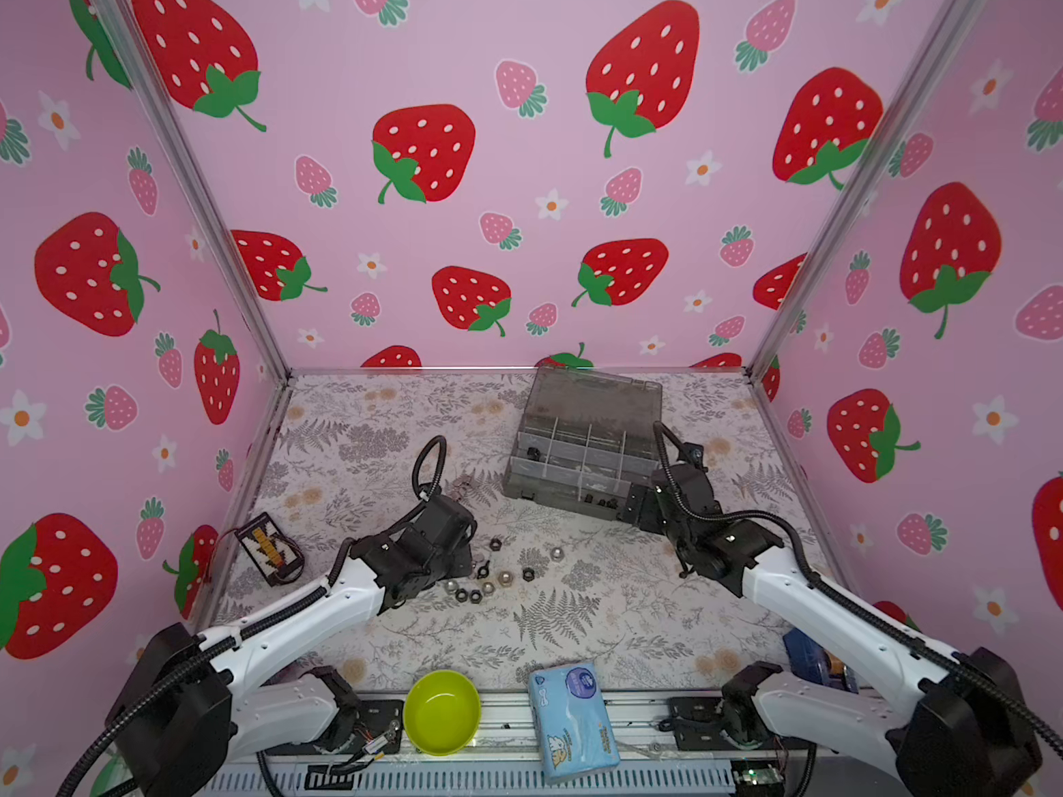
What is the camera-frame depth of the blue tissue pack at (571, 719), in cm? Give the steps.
Opposite edges: (535, 728), (607, 710)
Actual size ≈ 10.6 cm
Apparent size = √((607 - 535)² + (728 - 710)²) = 74 px
Focal length ≈ 500 px
Distance from the camera = focal length × actual size / apparent size = 500 × 10.6 / 74 = 71.6 cm
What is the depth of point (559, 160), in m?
0.90
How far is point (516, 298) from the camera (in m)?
1.11
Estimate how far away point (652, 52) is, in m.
0.77
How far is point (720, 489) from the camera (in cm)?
102.9
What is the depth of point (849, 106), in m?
0.82
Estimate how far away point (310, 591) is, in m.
0.51
